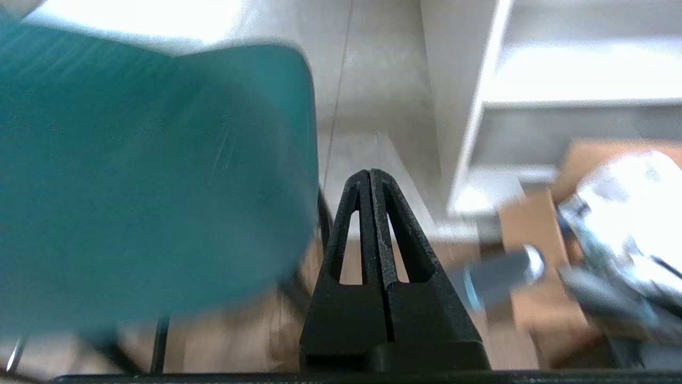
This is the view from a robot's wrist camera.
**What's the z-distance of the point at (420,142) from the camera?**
Roughly 1.180 m.

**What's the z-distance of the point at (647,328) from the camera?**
Roughly 0.500 m.

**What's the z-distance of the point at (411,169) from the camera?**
Roughly 1.106 m.

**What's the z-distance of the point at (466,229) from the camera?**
Roughly 0.955 m.

